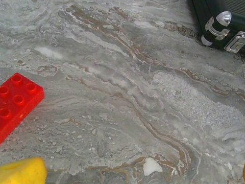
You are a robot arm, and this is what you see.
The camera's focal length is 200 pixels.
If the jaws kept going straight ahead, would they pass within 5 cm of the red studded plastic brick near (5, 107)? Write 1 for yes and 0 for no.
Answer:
0
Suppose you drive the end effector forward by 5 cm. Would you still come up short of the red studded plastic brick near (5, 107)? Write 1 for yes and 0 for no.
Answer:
1
